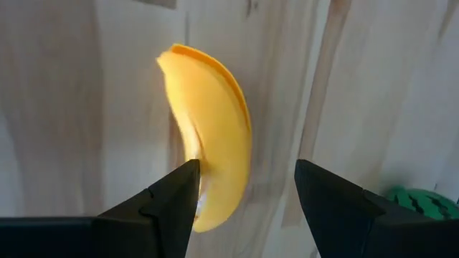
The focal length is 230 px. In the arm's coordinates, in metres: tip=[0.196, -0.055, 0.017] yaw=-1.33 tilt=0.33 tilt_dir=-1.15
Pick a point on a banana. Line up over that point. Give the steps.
Banana: at (211, 136)
Spot straight below the gripper: (244, 162)
Error right in the picture: about -0.016 m
Error up in the picture: about 0.016 m
Picture right, in the arm's axes = (cos(yaw), sin(yaw)) = (cos(-1.33), sin(-1.33)) = (0.238, -0.971)
Picture up, in the arm's axes = (-sin(yaw), cos(yaw)) = (0.971, 0.238)
Move = error right * picture right + error up * picture up = -0.016 * (0.238, -0.971) + 0.016 * (0.971, 0.238) = (0.012, 0.019) m
Goal = tip + move = (0.196, -0.055) + (0.012, 0.019) = (0.208, -0.036) m
Length of the move = sqrt(0.012^2 + 0.019^2) = 0.022 m
Lined up already (within 0.02 m)? 0.022 >= 0.02, so no
